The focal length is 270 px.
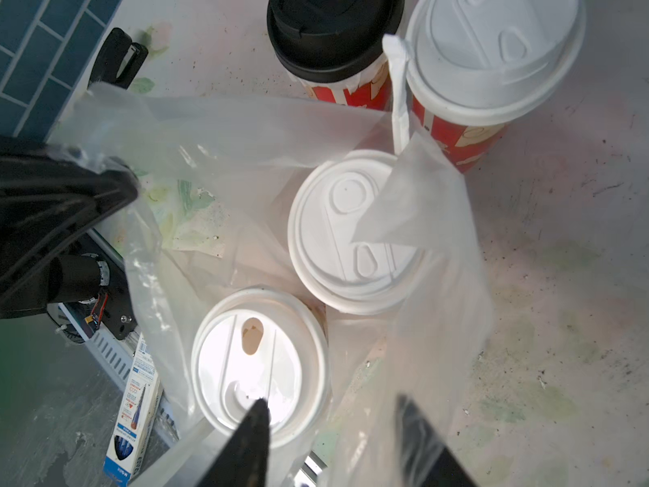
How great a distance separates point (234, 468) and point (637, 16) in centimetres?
48.6

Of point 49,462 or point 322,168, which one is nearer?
point 322,168

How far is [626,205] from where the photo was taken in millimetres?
270

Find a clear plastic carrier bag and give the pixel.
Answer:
(438, 295)

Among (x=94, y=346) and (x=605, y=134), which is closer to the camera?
(x=605, y=134)

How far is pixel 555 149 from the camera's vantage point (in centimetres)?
29.0

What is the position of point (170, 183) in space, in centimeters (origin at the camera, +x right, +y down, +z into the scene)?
(-22.9, -8.2, 41.0)

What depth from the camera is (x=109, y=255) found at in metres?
0.407

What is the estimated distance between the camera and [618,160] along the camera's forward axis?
275 millimetres

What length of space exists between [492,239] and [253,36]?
1.329 feet

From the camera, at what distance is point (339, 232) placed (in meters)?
0.141

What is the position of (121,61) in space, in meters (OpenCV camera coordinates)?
(-0.309, -0.258, 0.425)

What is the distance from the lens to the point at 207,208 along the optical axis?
0.390m

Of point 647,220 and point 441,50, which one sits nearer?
point 441,50

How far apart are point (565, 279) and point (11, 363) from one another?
2.630 feet

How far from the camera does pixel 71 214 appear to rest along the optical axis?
99 millimetres

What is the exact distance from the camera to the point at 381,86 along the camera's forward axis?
209 millimetres

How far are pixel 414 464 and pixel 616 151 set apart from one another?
36.9 centimetres
